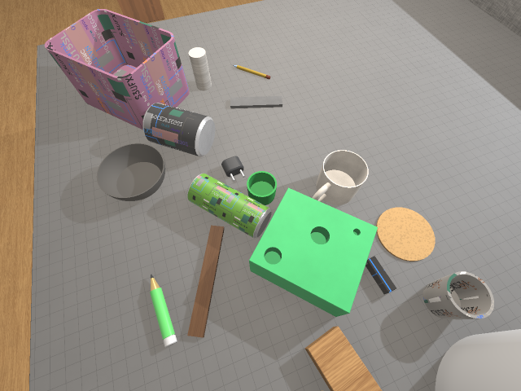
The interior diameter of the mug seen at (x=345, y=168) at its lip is 6.9 centimetres.
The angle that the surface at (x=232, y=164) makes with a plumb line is 89°.
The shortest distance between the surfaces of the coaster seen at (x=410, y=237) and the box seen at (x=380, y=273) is 3.1 centimetres.
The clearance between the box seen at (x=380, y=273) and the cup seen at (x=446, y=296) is 4.4 centimetres.
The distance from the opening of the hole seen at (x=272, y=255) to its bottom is 2.1 centimetres.
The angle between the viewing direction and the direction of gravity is 28°.
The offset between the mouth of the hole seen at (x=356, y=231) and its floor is 1.2 centimetres.
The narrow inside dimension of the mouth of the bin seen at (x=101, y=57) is 13.7 centimetres.
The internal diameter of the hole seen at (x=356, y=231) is 1.0 centimetres.
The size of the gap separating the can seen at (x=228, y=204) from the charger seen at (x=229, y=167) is 2.4 centimetres.
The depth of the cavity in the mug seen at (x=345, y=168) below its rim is 5.6 centimetres.
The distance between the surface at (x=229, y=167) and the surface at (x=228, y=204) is 9.3 centimetres.
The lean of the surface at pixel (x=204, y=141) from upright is 0°.
